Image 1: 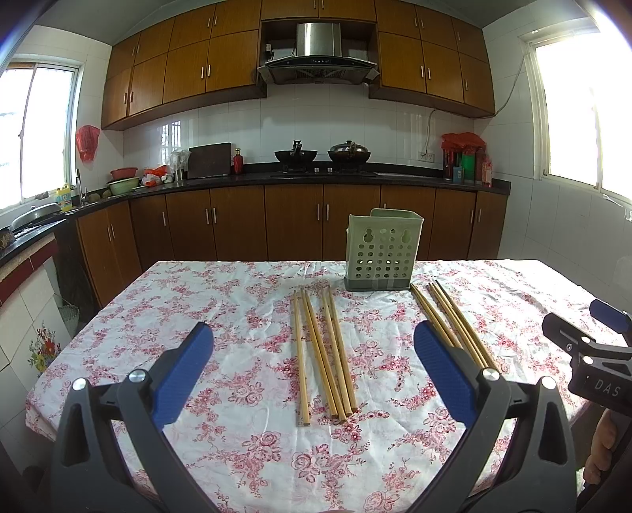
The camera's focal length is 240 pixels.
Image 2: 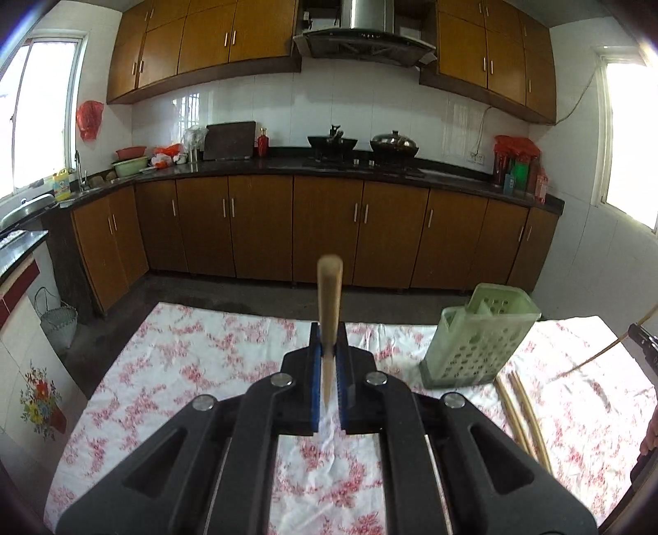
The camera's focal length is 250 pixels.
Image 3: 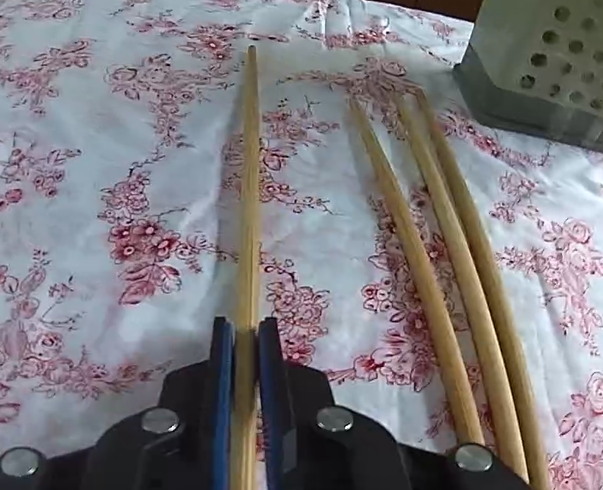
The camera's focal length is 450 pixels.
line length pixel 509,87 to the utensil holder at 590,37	0.06 m
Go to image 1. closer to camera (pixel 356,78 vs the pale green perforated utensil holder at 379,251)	the pale green perforated utensil holder at 379,251
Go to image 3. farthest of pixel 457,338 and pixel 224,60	pixel 224,60
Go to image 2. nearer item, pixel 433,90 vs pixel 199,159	pixel 433,90
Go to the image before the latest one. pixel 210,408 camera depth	0.06 m
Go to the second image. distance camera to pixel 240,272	1.60 m
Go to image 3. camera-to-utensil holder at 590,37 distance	0.18 m
